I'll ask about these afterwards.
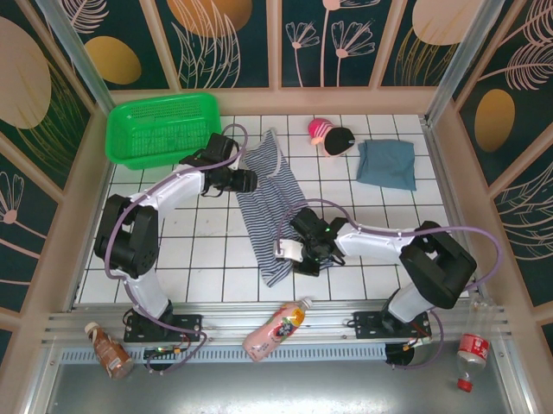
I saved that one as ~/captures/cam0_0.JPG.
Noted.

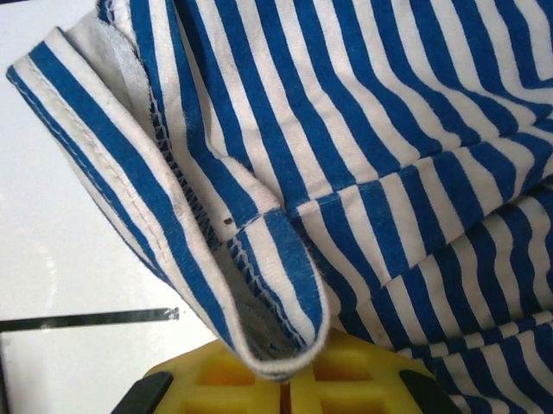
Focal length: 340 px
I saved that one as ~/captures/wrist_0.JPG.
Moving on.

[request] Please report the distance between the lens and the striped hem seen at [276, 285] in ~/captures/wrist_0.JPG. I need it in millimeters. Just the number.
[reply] 70
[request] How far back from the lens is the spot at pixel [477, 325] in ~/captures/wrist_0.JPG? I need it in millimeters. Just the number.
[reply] 87
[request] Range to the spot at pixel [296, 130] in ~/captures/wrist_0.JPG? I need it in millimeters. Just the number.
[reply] 90
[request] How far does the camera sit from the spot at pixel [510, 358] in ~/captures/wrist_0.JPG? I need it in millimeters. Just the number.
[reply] 85
